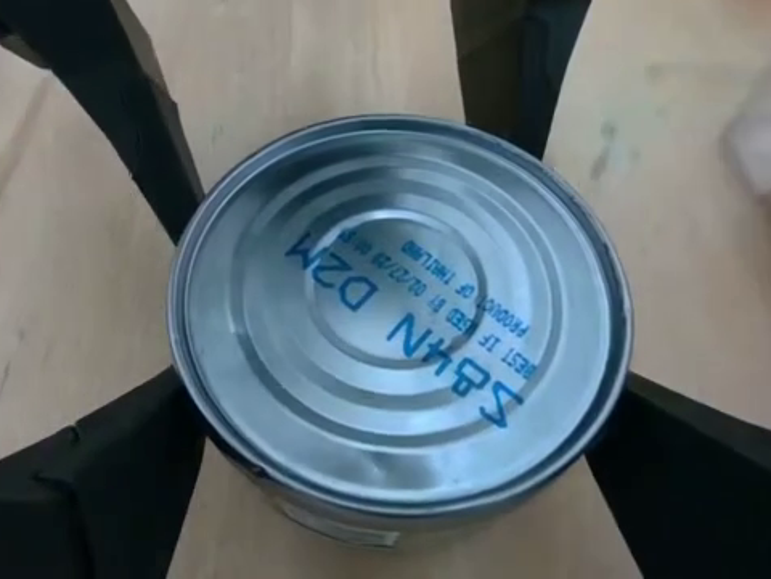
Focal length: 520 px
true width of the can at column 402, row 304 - 7.2cm.
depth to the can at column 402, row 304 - 8.5cm.
